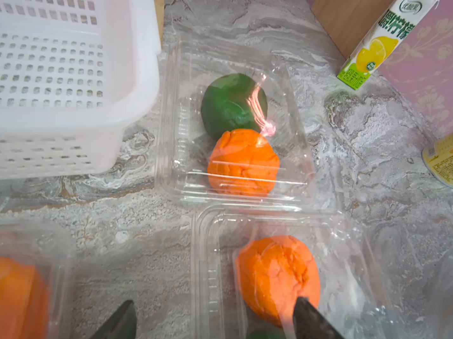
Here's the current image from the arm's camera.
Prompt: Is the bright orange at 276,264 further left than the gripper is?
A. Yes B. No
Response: B.

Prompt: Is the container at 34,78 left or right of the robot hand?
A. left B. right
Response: A.

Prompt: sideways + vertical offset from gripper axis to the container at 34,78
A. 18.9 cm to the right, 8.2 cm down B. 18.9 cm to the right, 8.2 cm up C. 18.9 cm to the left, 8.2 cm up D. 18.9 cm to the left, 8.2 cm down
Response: C.

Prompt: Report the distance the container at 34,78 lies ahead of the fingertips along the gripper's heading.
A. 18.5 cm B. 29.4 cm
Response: A.

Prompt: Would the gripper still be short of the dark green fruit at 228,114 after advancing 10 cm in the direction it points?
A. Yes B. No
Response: A.

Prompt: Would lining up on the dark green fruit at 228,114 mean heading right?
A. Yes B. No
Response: A.

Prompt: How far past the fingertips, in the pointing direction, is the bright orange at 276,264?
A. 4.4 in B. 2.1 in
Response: B.

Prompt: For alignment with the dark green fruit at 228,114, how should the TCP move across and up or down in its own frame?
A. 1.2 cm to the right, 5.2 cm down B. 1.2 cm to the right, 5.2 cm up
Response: B.

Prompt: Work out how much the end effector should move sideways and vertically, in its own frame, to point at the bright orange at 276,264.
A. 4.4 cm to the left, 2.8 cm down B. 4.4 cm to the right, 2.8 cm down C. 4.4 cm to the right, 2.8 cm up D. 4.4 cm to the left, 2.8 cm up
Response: B.

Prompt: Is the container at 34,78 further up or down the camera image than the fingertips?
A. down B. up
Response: B.

